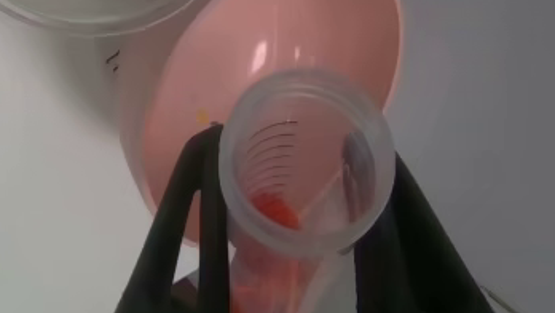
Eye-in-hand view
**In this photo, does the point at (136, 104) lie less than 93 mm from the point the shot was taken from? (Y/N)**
N

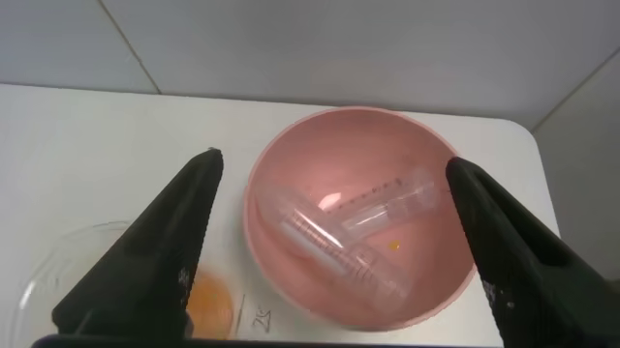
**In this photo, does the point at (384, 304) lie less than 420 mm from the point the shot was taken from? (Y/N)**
Y

